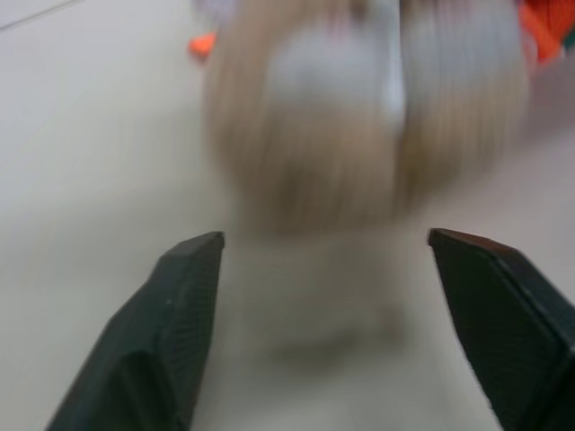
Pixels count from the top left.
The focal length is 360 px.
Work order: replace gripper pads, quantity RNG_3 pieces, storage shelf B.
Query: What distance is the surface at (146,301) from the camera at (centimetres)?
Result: ~6.4 cm
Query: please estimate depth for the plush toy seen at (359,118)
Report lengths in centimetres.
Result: ~7.7 cm
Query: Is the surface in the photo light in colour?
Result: Yes, the surface is a pale, light colour.
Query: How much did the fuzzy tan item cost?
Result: The photo can't tell that.
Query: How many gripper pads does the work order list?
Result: RNG_3 pieces
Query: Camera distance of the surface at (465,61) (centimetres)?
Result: ~7.9 cm
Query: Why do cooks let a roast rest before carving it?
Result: Resting lets the juices settle back into the meat so fewer run out when it is cut.
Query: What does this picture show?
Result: Two dark gripper fingers are over a pale surface, with a blurry tan and whitish object that looks like a soft toy beyond them and bits of orange near it.
